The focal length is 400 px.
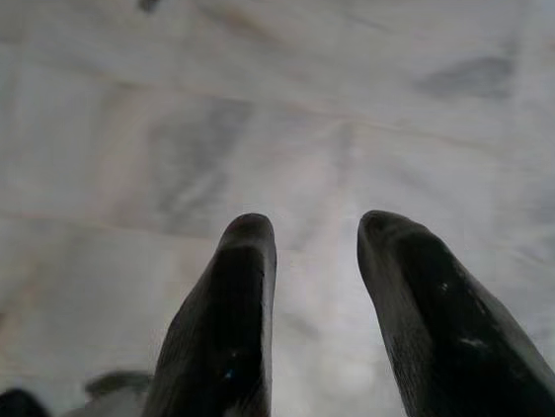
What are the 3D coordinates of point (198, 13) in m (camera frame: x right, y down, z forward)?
(-0.171, -0.420, 0.843)

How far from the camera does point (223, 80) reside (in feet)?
2.68

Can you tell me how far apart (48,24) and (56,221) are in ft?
1.45

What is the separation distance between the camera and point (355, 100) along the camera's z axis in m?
0.82

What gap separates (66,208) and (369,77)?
66.2 centimetres

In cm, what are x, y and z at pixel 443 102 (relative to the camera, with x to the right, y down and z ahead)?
(35.0, -22.3, 83.1)

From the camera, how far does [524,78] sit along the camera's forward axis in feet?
2.78

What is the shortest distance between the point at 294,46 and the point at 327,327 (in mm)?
567

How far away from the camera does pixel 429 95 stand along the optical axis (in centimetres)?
83.1

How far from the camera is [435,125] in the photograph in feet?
2.70

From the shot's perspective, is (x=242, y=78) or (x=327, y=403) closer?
(x=327, y=403)

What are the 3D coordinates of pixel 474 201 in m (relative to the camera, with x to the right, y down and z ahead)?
(0.400, -0.015, 0.807)

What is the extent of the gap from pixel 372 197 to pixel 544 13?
0.58m

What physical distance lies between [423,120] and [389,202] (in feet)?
0.64

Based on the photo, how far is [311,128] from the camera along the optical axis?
2.629 feet

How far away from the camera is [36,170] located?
784 mm

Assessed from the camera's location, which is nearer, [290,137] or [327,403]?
[327,403]

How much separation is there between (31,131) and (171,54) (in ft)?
1.08

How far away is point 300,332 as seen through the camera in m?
0.68

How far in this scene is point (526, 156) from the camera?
2.710 ft
